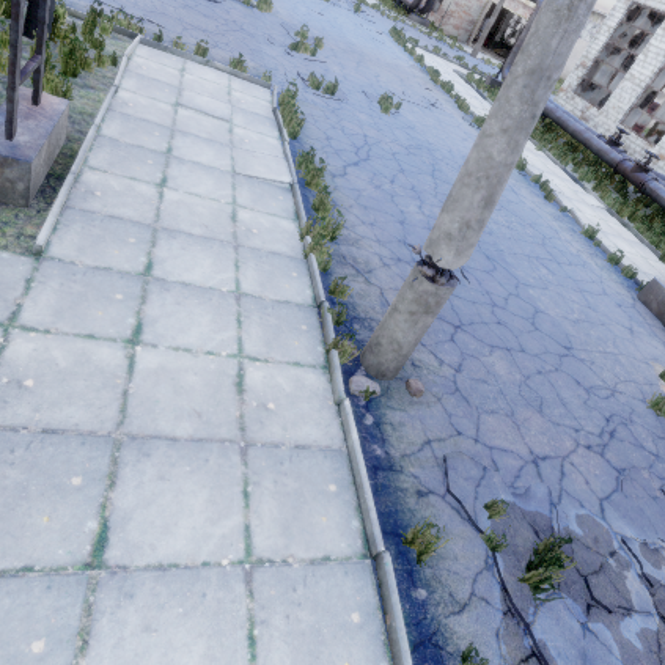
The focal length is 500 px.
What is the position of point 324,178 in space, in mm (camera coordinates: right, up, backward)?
(-134, 2945, -9240)

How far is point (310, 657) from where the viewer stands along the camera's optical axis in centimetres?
364

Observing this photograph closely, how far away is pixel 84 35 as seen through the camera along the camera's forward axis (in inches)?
369

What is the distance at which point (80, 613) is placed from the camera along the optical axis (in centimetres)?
334

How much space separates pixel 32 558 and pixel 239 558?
51.5 inches

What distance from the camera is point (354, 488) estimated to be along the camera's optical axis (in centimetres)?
470

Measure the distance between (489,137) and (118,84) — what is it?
7025 mm

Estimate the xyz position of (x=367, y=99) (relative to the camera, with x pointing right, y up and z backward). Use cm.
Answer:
(107, 717, -1464)

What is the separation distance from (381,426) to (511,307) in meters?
4.24

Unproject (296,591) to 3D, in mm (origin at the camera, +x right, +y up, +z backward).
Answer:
(-244, -1833, -3896)

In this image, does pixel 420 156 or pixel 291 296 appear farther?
pixel 420 156

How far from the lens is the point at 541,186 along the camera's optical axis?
14.8 m

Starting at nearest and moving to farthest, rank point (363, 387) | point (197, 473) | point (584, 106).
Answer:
point (197, 473)
point (363, 387)
point (584, 106)

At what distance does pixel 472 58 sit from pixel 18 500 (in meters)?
40.9

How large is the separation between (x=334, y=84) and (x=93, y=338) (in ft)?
36.6

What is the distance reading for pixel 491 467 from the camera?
554 cm

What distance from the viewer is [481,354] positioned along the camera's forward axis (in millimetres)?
7032

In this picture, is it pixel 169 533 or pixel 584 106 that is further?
pixel 584 106

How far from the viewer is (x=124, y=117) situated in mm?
7936

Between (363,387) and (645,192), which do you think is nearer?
(363,387)

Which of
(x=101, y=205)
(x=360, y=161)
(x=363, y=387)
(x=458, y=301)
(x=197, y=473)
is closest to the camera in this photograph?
(x=197, y=473)

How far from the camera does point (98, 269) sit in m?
5.37

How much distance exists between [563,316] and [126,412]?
7.54 m
